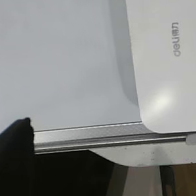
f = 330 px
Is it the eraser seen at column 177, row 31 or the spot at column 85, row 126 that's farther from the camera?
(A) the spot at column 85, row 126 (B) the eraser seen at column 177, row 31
(A)
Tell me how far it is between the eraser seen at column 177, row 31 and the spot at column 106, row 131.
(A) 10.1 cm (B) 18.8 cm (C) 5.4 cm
(A)
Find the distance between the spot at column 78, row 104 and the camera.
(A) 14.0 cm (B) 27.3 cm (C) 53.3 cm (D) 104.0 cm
(B)
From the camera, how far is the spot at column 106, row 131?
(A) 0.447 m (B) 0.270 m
(B)
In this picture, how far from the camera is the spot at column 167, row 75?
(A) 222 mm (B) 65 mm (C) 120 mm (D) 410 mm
(A)
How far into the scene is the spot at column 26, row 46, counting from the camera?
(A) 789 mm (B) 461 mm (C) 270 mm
(C)
